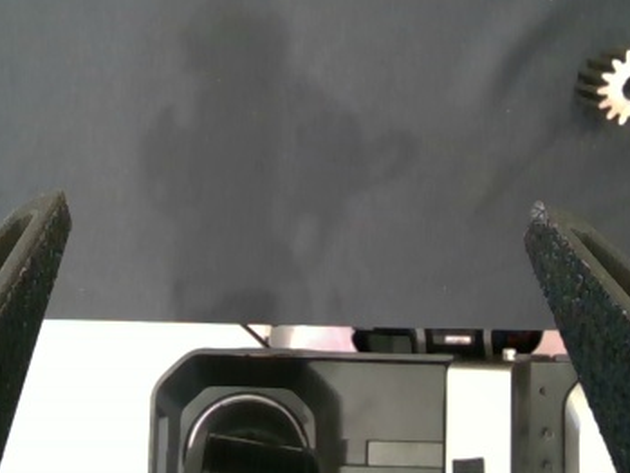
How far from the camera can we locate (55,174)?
0.350 meters

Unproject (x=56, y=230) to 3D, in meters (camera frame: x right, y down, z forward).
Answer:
(-0.051, -0.001, 0.111)

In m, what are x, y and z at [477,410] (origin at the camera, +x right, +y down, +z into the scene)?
(0.126, 0.138, 0.479)

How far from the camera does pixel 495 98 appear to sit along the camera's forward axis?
0.365 m

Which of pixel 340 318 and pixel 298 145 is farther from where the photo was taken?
pixel 340 318

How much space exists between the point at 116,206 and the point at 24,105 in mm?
82

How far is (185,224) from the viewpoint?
1.222ft

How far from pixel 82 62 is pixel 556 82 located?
0.923 feet

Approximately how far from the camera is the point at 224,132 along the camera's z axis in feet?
1.163

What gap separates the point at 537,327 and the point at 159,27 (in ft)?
1.044

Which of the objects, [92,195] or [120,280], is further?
[120,280]

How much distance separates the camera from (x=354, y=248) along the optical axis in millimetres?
390

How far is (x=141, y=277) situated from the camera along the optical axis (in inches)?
15.05

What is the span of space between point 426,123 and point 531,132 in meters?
0.065

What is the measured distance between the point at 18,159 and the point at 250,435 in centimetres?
24.2

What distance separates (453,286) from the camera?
407 mm

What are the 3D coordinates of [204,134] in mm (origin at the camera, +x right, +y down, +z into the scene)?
(-68, -62, 353)

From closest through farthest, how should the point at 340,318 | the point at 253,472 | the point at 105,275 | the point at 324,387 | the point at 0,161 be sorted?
the point at 253,472, the point at 0,161, the point at 105,275, the point at 340,318, the point at 324,387

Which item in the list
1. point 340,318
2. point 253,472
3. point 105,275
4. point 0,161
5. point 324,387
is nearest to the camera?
point 253,472

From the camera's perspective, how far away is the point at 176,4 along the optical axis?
0.325 metres

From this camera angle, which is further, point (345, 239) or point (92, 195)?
point (345, 239)

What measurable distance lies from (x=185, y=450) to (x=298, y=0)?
33.3 centimetres

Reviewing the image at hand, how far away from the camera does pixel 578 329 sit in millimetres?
110
